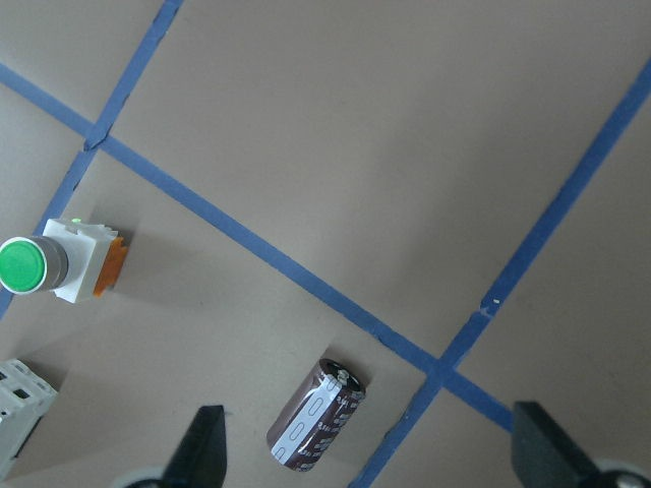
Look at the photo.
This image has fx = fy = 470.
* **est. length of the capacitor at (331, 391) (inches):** 2.3
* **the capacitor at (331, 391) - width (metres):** 0.029
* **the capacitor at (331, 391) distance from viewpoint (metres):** 0.234
